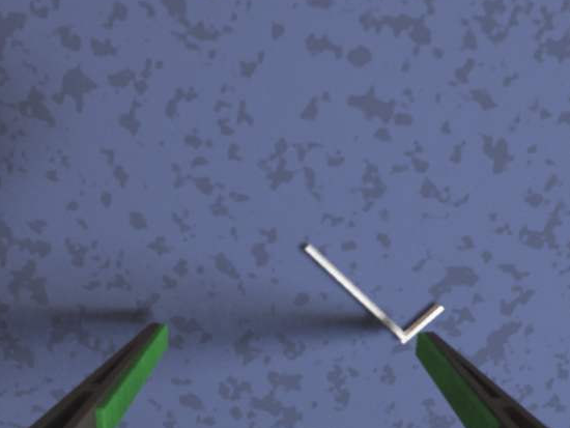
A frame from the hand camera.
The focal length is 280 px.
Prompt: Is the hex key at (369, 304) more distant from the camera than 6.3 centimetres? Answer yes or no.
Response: Yes

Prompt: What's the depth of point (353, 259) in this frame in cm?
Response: It's roughly 10.6 centimetres from the lens.

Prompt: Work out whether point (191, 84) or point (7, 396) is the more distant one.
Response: Point (7, 396) is farther.

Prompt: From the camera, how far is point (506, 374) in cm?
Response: Its depth is about 11.7 centimetres.

